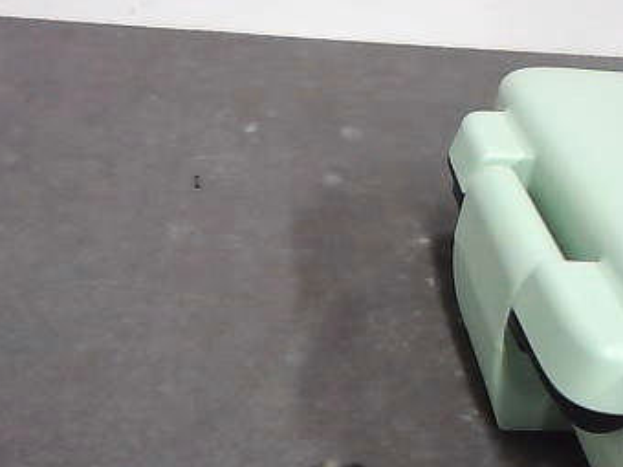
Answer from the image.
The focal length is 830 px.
At what distance from the camera does the point at (151,352) appear?
Around 32.3cm

depth from camera for the point at (378,334)
Around 34.4cm

Out of the point at (314,26) and the point at (24,178), which one is the farther away?
The point at (314,26)

Report the point-to-point distance between the point at (151,352) and the point at (378,334).
Around 9.3cm

